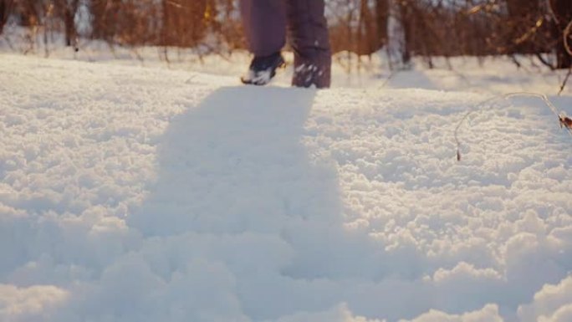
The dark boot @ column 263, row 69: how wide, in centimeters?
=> 11.4 centimeters.
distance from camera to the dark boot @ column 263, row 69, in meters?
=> 4.243 meters.
